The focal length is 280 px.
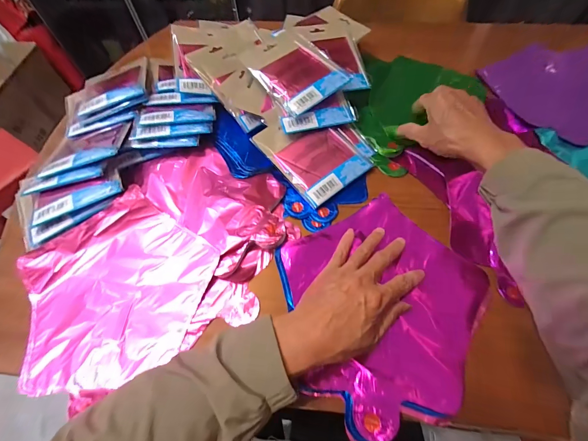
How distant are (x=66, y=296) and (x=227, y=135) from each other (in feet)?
1.026

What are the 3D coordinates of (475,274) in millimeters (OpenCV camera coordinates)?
(219, 65, 339)

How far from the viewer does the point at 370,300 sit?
0.930 feet

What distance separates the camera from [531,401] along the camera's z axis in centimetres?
29.4

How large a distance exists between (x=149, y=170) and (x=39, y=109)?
1331mm

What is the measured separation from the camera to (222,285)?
346 mm

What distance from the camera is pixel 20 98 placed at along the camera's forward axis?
120.2 cm

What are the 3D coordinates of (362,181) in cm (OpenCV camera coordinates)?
(10.2, -5.8, 42.0)

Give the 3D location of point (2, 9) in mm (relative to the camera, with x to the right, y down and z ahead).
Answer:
(-1321, -956, 1277)

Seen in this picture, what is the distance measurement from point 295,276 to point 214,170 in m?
0.208

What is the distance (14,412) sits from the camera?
1054 millimetres

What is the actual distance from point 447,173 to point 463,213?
0.202ft

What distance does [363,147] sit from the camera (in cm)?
44.3

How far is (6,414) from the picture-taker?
1037mm

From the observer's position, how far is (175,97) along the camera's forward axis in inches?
18.77

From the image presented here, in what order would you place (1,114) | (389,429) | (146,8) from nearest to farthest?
(389,429) < (1,114) < (146,8)

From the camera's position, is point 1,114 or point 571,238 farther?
point 1,114

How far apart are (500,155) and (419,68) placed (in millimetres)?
346

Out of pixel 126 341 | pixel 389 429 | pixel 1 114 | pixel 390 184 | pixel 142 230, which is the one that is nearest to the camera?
pixel 389 429

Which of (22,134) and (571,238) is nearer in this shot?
(571,238)

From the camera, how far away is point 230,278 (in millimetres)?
350

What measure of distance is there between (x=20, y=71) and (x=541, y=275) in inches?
73.53

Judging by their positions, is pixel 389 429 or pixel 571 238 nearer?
pixel 571 238
